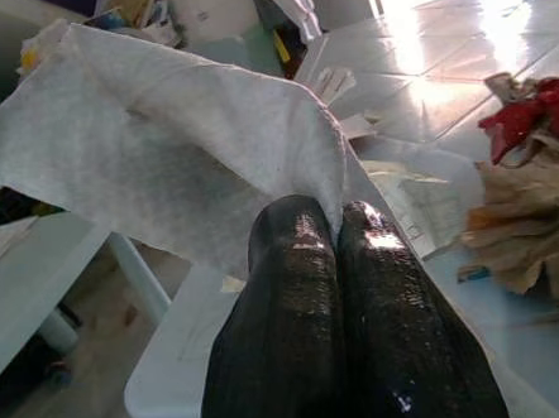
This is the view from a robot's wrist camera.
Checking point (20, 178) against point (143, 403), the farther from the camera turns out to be point (143, 403).
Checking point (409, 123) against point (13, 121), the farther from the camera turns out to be point (409, 123).
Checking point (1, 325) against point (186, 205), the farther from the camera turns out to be point (1, 325).
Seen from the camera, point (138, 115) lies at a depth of 114 millimetres.
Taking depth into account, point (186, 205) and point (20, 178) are 37 millimetres apart.
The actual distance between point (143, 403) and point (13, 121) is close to 176 millimetres.
